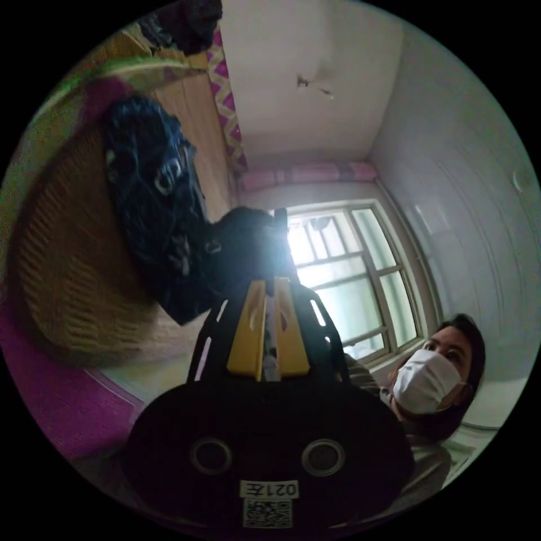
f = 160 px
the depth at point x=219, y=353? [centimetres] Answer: Its depth is about 6.7 cm.
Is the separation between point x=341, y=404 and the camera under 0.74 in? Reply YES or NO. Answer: NO
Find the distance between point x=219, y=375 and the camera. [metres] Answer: 0.058 m, roughly.
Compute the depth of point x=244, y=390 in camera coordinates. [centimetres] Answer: Roughly 4.8 cm.
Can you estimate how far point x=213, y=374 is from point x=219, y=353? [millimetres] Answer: Roughly 11 mm.
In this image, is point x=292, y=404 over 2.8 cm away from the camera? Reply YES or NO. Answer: YES
